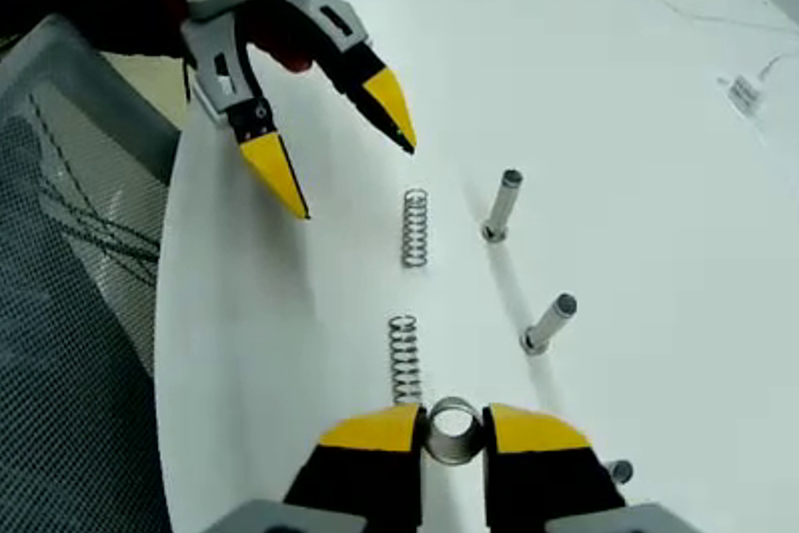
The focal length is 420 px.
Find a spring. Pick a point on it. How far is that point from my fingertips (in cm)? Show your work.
Where the fingertips would meet: pixel (468, 402), depth ≈ 12.5 cm
Spring: pixel (415, 199), depth ≈ 27.3 cm
Ahead = object depth - fingertip depth = 27.3 - 12.5 = 14.8 cm
Right of the fingertips ≈ -3.0 cm
Down from the fingertips ≈ -6.8 cm
Distance = √(ahead² + right² + down²) = √(14.8² + (-3.0)² + (-6.8)²) = 16.6 cm
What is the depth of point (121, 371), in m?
0.19
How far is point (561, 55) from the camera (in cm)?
40.9
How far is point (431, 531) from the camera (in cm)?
16.8
